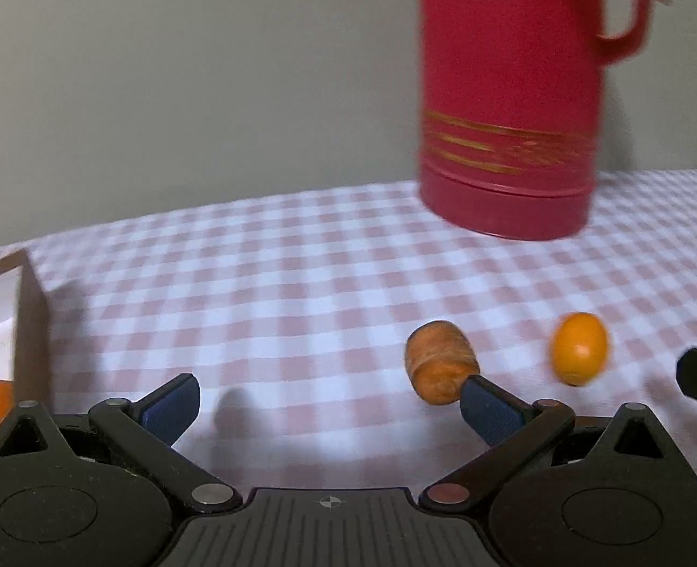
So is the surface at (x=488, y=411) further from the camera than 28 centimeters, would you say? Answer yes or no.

no

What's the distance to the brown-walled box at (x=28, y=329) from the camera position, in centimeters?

16.6 centimeters

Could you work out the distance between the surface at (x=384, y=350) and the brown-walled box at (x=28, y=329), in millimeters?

192 millimeters

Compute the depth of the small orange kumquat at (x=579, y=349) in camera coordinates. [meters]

0.151 meters

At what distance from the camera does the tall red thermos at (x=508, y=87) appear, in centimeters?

21.6 centimeters

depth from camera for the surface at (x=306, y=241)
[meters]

0.279 meters

